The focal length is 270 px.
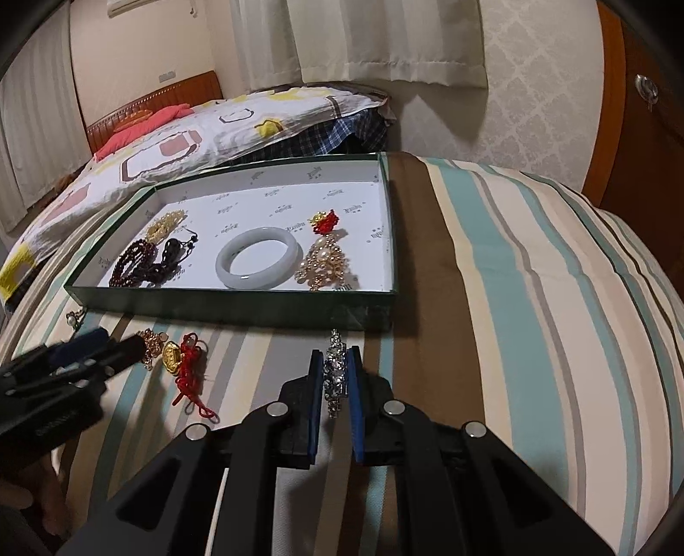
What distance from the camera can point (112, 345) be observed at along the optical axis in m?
0.11

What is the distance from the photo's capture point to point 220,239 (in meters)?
0.24

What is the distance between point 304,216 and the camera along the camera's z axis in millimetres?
251

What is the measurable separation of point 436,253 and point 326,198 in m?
0.13

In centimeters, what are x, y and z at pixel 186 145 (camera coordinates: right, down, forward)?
(-44.0, -38.9, 59.7)

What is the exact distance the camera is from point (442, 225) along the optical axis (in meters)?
0.22

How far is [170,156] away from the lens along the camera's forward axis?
56.2 centimetres

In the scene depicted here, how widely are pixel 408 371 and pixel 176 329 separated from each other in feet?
0.52

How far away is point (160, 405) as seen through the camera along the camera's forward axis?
120mm

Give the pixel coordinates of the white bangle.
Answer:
(257, 257)

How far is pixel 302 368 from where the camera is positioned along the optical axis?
13.9cm

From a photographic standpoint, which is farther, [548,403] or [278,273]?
[278,273]

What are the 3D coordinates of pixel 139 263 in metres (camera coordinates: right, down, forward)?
(-0.207, -0.018, 0.213)

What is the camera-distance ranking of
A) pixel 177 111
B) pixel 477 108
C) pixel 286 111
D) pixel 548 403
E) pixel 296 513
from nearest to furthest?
pixel 296 513 < pixel 548 403 < pixel 477 108 < pixel 286 111 < pixel 177 111

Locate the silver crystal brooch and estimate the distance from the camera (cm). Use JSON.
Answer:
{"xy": [335, 370], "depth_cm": 11.2}

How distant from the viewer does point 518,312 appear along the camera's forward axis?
152 mm

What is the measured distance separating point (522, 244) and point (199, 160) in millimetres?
717

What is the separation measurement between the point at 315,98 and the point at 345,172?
671mm

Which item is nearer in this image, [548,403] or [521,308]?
[548,403]
